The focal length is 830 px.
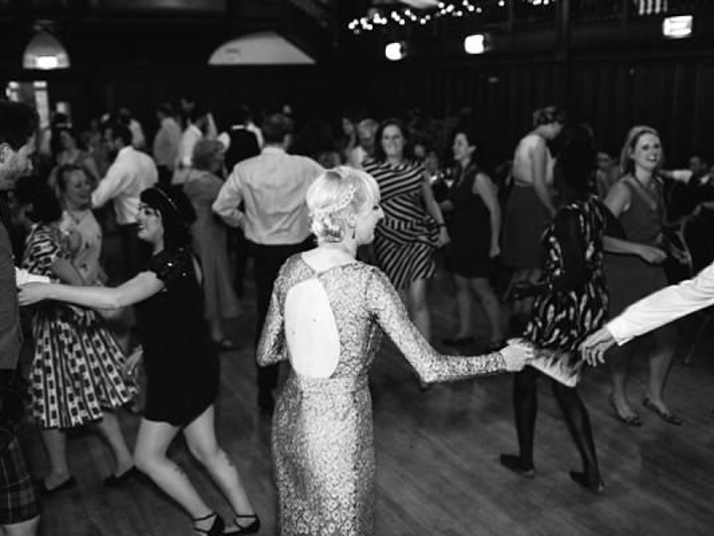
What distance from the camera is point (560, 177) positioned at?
3517 mm

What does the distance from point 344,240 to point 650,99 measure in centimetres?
706

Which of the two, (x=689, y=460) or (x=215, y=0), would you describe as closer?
(x=689, y=460)

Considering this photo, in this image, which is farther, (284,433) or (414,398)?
(414,398)

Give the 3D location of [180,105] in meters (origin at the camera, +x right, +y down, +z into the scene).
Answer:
(-3.04, -2.80, 14.28)

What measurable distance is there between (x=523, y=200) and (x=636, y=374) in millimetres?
1488

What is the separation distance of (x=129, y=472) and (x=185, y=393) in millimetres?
1079

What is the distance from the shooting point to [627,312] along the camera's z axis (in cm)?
275

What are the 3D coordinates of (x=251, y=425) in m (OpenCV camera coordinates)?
(-0.58, 0.87, 4.56)

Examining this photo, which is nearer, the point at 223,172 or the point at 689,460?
the point at 689,460

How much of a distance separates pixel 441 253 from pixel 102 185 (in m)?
4.01

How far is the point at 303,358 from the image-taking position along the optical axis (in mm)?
2270

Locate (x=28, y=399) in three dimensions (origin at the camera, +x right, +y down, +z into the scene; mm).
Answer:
(-1102, 443, 2791)

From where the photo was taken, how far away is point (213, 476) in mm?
3271

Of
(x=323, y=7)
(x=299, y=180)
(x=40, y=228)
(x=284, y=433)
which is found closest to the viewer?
(x=284, y=433)

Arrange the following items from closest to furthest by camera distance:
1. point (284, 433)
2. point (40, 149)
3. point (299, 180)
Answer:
point (284, 433) → point (299, 180) → point (40, 149)

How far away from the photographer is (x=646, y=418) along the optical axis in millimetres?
4466

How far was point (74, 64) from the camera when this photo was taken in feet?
44.4

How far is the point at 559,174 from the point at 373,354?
159cm

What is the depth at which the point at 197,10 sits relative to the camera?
12546mm

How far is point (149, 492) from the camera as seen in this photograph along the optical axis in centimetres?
380

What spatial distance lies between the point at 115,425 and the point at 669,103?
6.52m

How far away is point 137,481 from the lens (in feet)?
12.8
